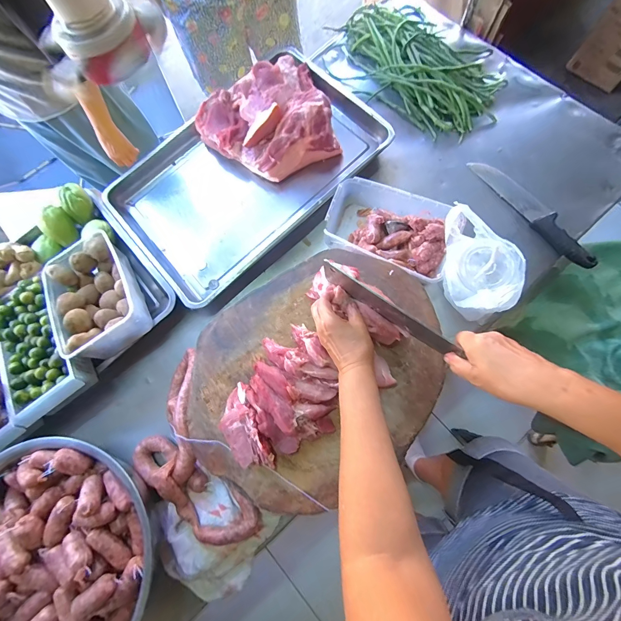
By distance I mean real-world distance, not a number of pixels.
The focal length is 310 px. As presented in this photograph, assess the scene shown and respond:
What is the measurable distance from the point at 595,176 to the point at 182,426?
3.192 ft

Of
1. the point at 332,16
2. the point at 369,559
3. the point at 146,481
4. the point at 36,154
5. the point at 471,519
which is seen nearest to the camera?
the point at 369,559

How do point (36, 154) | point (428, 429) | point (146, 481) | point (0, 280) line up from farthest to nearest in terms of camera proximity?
1. point (36, 154)
2. point (428, 429)
3. point (0, 280)
4. point (146, 481)

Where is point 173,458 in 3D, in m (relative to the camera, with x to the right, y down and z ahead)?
(-0.253, 0.274, 0.582)

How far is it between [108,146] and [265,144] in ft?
1.767

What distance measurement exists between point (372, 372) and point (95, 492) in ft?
1.582

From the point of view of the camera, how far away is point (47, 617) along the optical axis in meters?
0.484

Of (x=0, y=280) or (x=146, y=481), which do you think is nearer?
(x=146, y=481)

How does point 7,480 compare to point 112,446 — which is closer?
point 7,480

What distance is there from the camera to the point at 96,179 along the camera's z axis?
1124 millimetres

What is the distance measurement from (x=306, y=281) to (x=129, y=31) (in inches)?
15.47

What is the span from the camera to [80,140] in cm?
93.9

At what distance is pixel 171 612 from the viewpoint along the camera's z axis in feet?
1.855

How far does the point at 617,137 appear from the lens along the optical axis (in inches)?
27.41

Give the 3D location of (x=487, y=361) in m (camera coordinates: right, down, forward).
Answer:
(0.205, 0.059, 0.364)

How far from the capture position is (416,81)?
71.0 cm

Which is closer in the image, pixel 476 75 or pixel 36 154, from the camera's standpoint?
pixel 476 75

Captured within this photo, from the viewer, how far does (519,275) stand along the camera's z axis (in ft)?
1.698

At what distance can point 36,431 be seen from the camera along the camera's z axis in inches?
23.35

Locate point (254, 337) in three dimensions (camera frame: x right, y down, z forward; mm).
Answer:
(-102, 50, 575)

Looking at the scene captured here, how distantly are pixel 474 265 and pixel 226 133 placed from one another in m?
0.581

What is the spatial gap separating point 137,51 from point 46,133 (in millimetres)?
889

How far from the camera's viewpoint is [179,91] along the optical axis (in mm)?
1420
